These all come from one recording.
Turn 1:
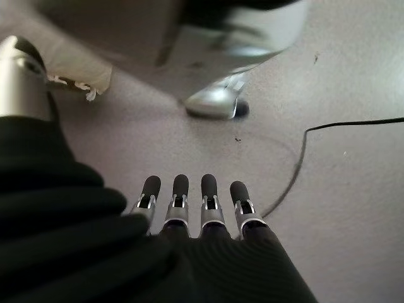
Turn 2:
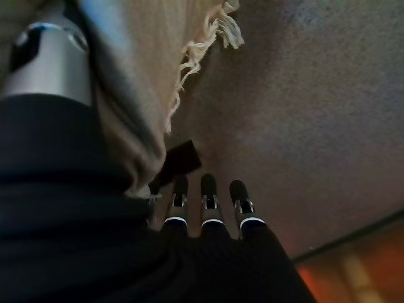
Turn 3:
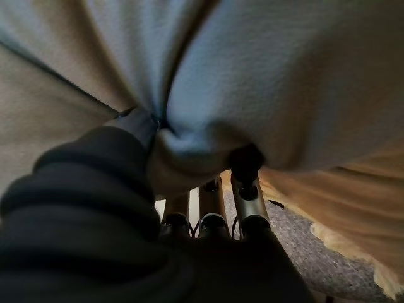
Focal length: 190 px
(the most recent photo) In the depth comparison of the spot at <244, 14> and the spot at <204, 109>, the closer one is the spot at <244, 14>.
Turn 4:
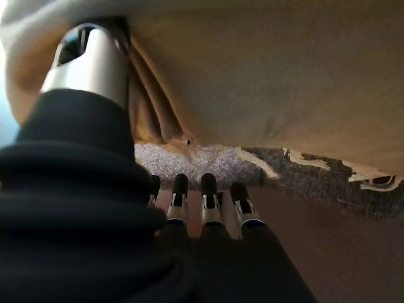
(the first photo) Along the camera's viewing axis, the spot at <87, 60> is 50.0 centimeters out.
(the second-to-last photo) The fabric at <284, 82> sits 5.5 centimeters from the camera.
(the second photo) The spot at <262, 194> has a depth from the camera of 50.1 centimeters.
